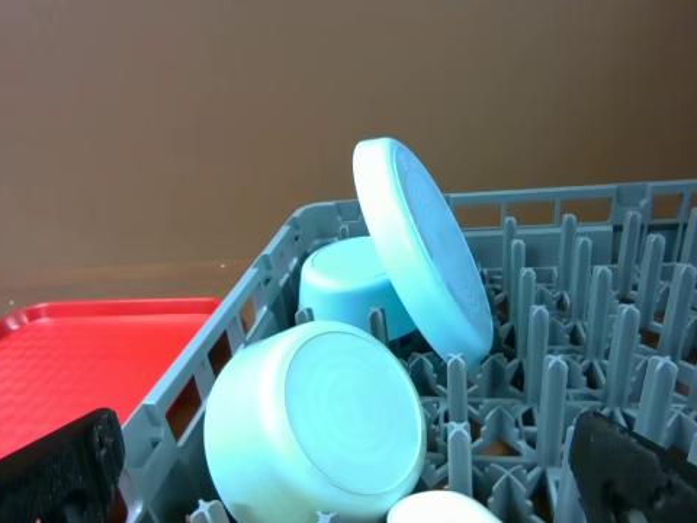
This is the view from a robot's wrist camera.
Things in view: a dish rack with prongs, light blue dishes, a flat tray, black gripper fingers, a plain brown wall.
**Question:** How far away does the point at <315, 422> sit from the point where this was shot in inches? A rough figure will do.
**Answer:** 8 inches.

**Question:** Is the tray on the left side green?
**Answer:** No, it's red.

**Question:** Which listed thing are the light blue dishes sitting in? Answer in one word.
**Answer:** Rack

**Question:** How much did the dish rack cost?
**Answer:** Can't tell from the photo.

